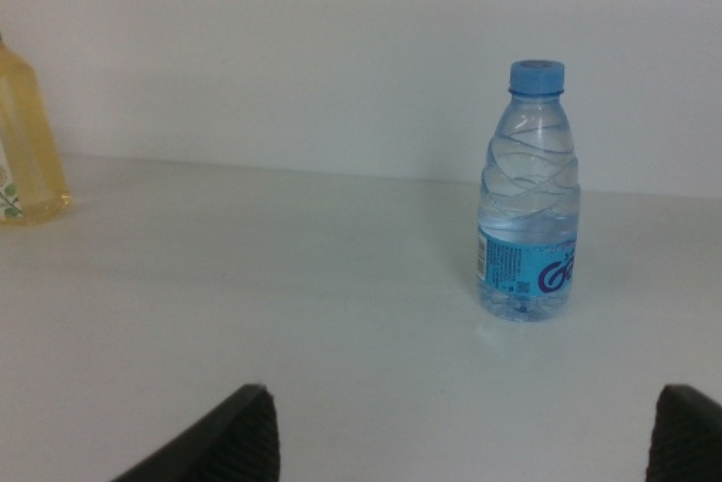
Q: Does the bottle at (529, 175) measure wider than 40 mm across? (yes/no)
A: yes
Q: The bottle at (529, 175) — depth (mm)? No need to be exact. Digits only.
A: 380
